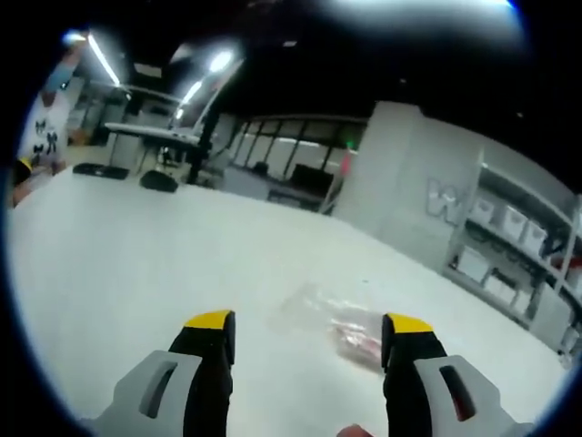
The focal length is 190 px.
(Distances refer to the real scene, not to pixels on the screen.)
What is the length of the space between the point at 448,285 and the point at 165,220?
2.953 feet

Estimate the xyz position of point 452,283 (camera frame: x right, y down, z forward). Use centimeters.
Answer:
(68.6, 26.2, 65.0)

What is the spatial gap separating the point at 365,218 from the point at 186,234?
8.570 ft

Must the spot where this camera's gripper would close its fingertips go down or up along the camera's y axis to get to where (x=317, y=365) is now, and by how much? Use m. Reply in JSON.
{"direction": "down", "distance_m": 0.053}

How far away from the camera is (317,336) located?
156 mm

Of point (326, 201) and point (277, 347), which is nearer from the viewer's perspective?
point (277, 347)

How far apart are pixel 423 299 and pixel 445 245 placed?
7.611ft

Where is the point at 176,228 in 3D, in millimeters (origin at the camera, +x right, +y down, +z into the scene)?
(-179, 3, 235)

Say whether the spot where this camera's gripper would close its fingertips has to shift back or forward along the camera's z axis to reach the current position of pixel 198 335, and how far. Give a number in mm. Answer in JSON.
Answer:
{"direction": "back", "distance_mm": 58}

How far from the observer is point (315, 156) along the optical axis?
390.3cm

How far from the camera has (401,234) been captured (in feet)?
7.838

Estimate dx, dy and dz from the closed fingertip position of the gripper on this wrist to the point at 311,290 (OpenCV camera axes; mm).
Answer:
(1, 27, 108)

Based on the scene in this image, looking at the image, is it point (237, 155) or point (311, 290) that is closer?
point (311, 290)

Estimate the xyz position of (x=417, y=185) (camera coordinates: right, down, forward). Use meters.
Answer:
(1.628, -0.569, 2.309)

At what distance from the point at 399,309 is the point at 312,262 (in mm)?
172

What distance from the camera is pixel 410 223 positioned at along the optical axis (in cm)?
233.5

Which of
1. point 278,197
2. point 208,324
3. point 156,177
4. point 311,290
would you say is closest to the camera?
point 208,324

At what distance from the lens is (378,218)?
2517mm

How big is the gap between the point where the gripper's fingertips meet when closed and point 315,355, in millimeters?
50

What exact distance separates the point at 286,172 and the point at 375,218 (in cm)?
246.8

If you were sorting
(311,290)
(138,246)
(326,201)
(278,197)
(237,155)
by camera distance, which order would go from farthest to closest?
(237,155), (326,201), (278,197), (311,290), (138,246)

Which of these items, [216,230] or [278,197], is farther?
[278,197]

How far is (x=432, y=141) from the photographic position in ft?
7.097

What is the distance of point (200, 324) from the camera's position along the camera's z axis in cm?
7.9

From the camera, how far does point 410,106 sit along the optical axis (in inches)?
87.31

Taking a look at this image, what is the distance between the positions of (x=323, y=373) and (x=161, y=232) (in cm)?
24.1

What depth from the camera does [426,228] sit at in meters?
2.201
